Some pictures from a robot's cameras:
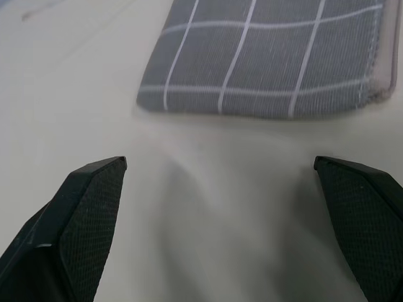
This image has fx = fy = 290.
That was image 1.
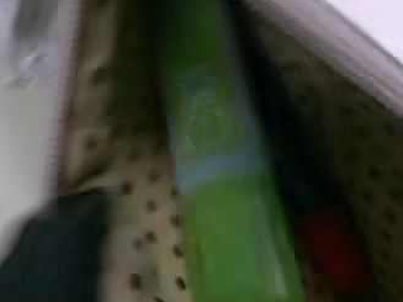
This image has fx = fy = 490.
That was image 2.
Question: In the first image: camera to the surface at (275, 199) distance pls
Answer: 0.105 m

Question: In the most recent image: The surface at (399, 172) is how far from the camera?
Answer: 0.105 m

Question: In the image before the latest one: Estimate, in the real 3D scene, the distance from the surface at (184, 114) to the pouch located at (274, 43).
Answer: 0.054 m

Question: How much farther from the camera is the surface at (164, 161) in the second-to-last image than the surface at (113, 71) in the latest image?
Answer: 0.032 m

